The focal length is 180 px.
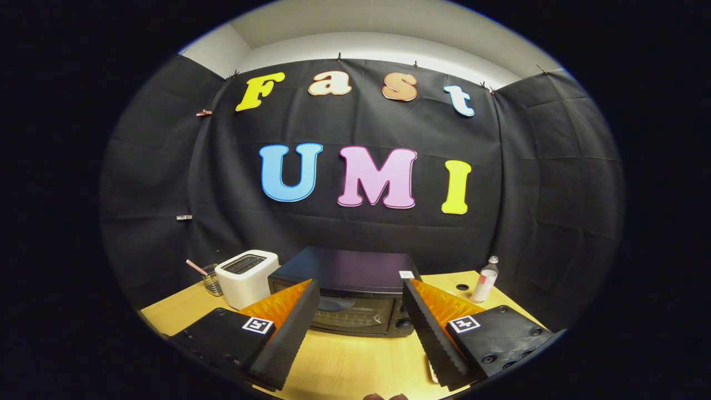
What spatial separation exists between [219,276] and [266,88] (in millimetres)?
1137

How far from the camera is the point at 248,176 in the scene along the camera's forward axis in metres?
0.789

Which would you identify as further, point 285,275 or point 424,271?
point 424,271

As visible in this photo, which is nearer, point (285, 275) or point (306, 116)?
point (285, 275)

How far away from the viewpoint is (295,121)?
30.96 inches

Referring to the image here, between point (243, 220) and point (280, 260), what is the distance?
11.56 inches

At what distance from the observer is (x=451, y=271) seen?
34.32 inches

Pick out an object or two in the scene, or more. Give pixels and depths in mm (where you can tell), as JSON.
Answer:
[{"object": "small clear bottle", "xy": [485, 280]}, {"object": "white slot toaster", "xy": [246, 278], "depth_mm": 337}, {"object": "wire holder", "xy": [211, 283]}, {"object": "black toaster oven", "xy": [347, 291], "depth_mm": 297}, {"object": "wooden table", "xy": [355, 364]}]

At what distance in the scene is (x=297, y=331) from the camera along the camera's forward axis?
0.077m

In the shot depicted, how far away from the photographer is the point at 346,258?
0.466 m

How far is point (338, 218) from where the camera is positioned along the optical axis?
0.824m

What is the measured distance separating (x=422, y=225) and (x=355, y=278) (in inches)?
23.38

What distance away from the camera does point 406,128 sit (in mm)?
824

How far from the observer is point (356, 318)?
31.4 cm

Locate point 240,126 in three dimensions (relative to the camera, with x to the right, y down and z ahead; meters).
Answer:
(-0.683, -0.523, 0.766)

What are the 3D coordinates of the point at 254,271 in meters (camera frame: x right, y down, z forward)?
(-0.265, 0.182, 0.370)

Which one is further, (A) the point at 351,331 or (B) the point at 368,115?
(B) the point at 368,115

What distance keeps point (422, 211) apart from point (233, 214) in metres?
0.952
